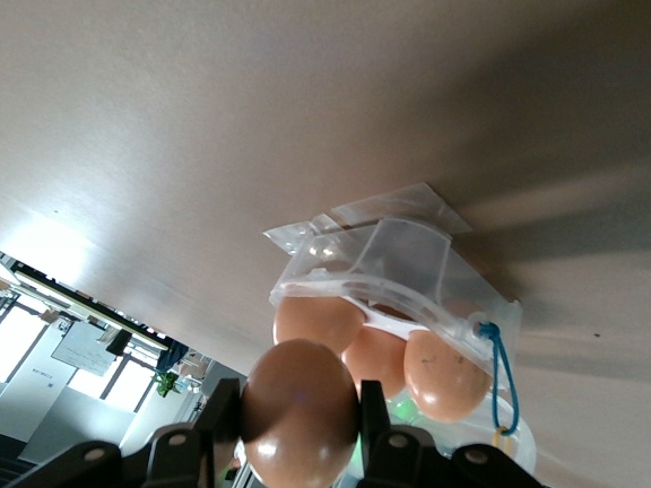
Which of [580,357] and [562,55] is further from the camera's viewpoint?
[580,357]

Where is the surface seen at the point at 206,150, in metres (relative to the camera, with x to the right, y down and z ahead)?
(-0.055, -0.043, 0.201)

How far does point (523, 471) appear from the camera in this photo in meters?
0.101

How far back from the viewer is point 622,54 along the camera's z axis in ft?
0.292

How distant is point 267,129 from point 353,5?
6.9 cm

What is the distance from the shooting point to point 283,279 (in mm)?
215

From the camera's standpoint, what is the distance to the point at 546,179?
0.128m

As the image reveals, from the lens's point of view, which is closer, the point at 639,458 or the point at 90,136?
the point at 90,136

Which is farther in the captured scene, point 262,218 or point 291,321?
point 262,218

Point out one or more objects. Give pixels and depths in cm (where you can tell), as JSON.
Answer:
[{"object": "held egg", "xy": [300, 416], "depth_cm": 13.9}, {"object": "box", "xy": [397, 312]}]

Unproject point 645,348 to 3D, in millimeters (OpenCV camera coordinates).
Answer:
(141, 46, 188)

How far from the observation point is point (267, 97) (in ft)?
0.491

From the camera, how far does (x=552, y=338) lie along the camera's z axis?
0.715ft

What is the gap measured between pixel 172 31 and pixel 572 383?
27.7cm

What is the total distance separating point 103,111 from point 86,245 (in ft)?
1.270

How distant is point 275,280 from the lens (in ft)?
1.096

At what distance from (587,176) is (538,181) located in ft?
0.043

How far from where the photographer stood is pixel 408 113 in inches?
5.06
